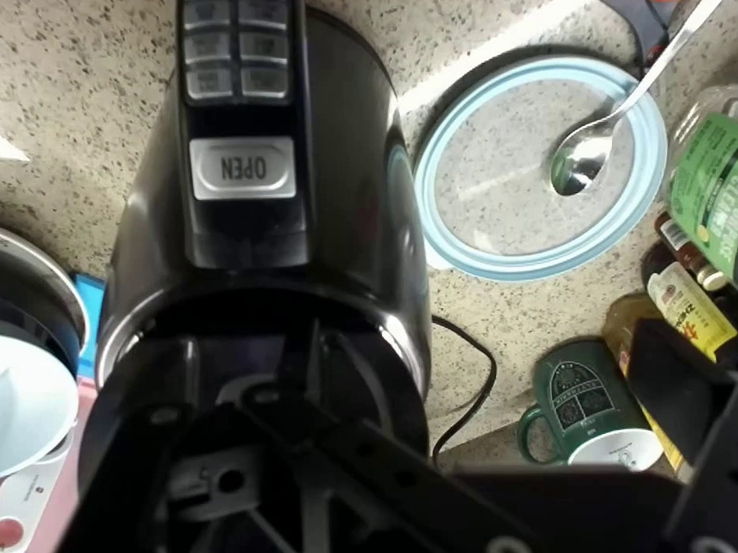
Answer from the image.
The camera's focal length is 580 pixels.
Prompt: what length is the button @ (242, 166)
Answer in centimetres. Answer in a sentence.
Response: The maximum extent of the button @ (242, 166) is roughly 3.1 centimetres.

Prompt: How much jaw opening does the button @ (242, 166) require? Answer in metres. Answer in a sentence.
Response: To fit around the button @ (242, 166), the fingers should spread 0.018 metres.

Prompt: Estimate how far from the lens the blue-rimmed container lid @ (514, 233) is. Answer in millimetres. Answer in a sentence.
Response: From the viewpoint of this photo, the blue-rimmed container lid @ (514, 233) is 476 millimetres away.

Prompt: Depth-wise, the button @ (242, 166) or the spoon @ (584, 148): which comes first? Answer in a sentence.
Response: In the depth comparison of the button @ (242, 166) and the spoon @ (584, 148), the closer one is the button.

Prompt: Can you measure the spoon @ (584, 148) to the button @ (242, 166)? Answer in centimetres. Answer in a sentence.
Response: A string stretched from the spoon @ (584, 148) to the button @ (242, 166) would measure 30.8 centimetres.

